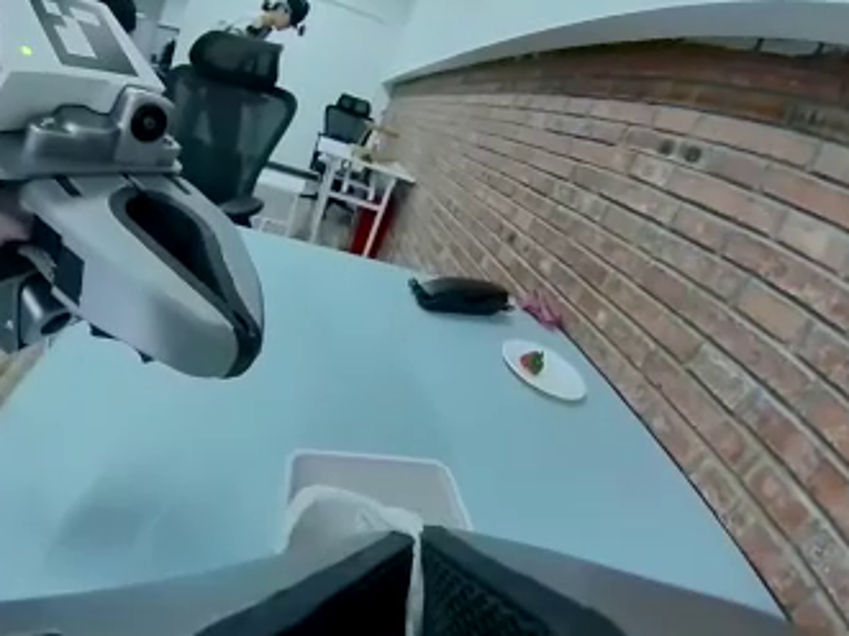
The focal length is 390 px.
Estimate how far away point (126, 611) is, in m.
0.047
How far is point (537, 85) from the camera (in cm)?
112.9
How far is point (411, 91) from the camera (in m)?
2.926
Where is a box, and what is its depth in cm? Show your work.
Position in the image: (362, 473)
Edges: (290, 464), (456, 496)
Size in the image = √((456 − 290)² + (496 − 464)²) = 169 px
Real size ≈ 12.0 cm
Distance from the camera = focal length × real size ÷ size in the image = 390 × 12.0 ÷ 169 = 27.7 cm
